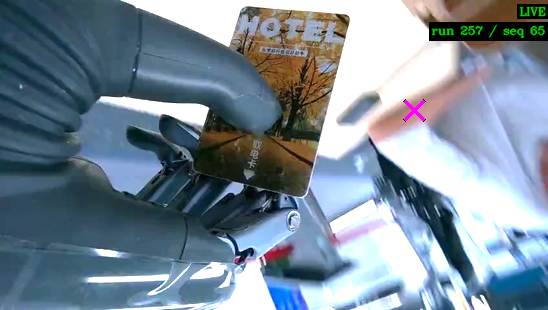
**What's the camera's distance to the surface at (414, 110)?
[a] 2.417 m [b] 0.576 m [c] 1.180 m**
b

